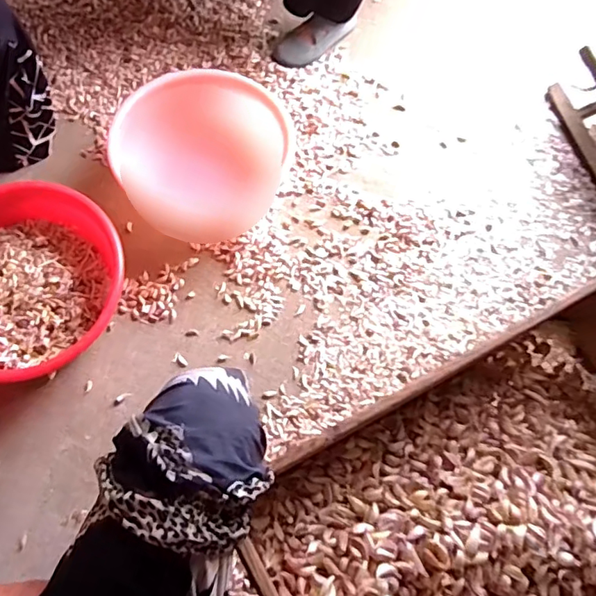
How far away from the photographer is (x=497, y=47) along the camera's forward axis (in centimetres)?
133.0

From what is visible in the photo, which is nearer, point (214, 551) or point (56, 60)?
point (214, 551)

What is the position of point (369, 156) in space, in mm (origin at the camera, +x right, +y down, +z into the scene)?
(136, -301, 1174)

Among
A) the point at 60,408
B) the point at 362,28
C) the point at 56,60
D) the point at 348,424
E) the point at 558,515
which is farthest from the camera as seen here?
the point at 362,28

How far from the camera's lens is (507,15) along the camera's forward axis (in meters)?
1.358

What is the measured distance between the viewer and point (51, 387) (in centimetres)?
90.2

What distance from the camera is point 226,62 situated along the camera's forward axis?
3.963 ft

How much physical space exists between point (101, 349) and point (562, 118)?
3.462 feet

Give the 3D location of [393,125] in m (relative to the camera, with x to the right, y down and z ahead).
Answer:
(0.191, -0.376, 1.212)

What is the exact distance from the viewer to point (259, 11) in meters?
1.296

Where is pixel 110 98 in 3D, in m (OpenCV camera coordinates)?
(-0.433, -0.459, 1.148)

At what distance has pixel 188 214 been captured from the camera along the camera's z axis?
1031 millimetres

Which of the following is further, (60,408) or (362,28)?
(362,28)

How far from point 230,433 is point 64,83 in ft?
3.392

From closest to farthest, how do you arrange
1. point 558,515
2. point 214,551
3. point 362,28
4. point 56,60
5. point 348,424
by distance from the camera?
point 214,551 < point 348,424 < point 558,515 < point 56,60 < point 362,28

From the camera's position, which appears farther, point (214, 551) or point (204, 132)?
point (204, 132)

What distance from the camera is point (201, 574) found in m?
0.446

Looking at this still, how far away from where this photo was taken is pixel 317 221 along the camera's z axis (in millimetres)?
1102

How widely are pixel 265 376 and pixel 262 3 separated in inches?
36.68

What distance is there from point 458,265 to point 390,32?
0.611m

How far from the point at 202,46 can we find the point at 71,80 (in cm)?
31.8

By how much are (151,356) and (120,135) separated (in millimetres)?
432

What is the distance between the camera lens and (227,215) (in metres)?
1.042
